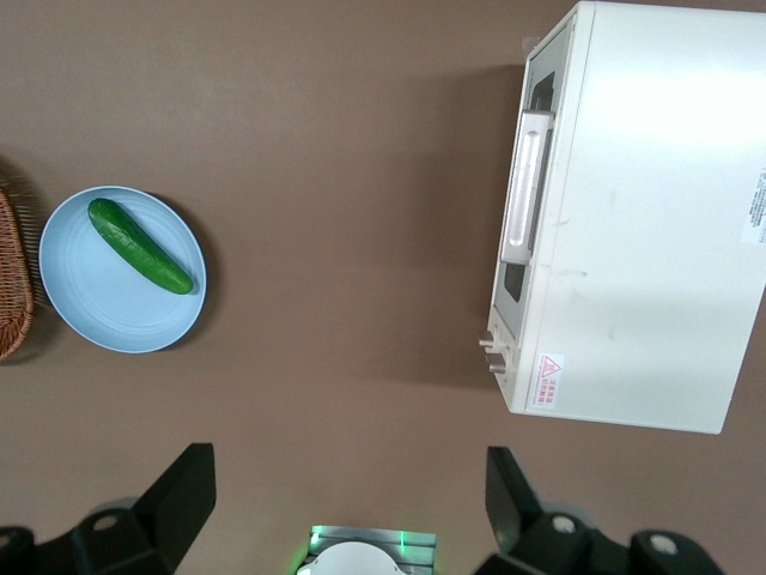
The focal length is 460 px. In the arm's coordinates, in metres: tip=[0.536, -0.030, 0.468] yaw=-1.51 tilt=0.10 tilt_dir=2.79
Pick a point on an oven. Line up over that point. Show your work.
Oven: pixel (633, 216)
Where the gripper would land: (396, 250)
Offset right in the picture ≈ 0.208 m
Offset up in the picture ≈ 0.056 m
Picture right, in the arm's axes = (cos(yaw), sin(yaw)) = (cos(-1.51), sin(-1.51)) = (0.061, -0.998)
Picture up, in the arm's axes = (-sin(yaw), cos(yaw)) = (0.998, 0.061)
Move = offset right × picture right + offset up × picture up = 0.208 × (0.061, -0.998) + 0.056 × (0.998, 0.061) = (0.069, -0.204) m
New position = tip + move = (0.536, -0.030) + (0.069, -0.204) = (0.605, -0.234) m
Distance to move = √(0.069² + (-0.204)²) = 0.215 m
Lined up to begin with (within 0.02 m)? 0.215 ≥ 0.02, so no
